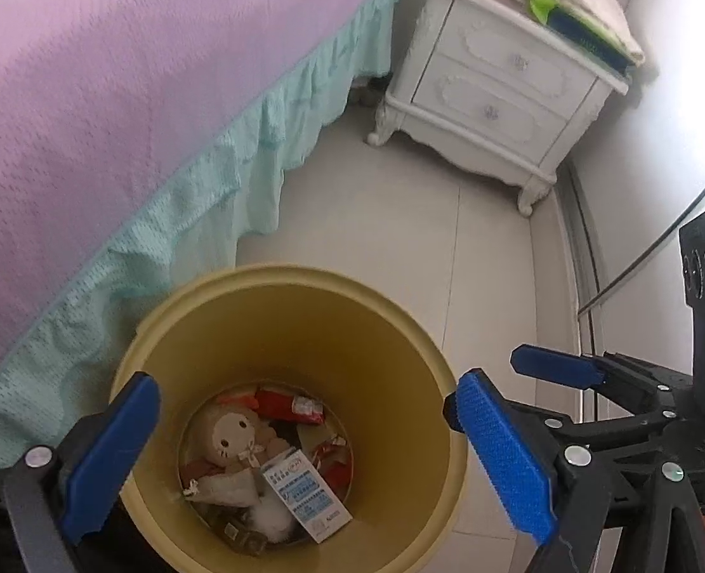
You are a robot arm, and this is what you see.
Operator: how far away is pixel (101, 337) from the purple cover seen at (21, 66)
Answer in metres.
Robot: 0.200 metres
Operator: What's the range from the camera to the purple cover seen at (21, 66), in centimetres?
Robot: 9.2 centimetres
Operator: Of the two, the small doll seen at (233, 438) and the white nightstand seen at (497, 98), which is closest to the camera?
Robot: The small doll
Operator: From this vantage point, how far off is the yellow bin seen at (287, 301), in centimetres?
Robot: 34.9 centimetres
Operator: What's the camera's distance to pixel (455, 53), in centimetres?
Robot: 70.4 centimetres
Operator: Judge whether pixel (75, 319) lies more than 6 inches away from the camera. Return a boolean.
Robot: True
